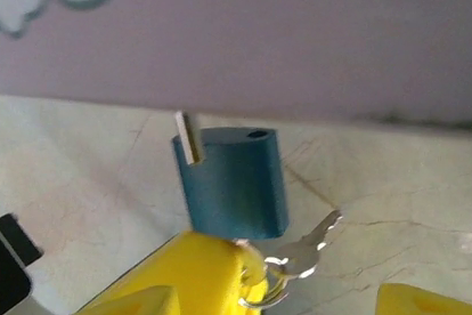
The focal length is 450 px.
Query: Measuring each object's horizontal distance from the right edge of the image, which is closer, the silvery key located at (309,245) or the padlock located at (236,185)?
Options: the padlock | the silvery key
Result: the silvery key
Query: If a tool must reach the padlock located at (236,185) from the side facing the silvery key located at (309,245), is that left or right, from the camera's view?
Options: left | right
Result: right
Query: If each object's y is its pixel distance from the top edge of the image, which is farther from zero, the silvery key located at (309,245) or the padlock located at (236,185)?
Options: the silvery key | the padlock
Result: the silvery key
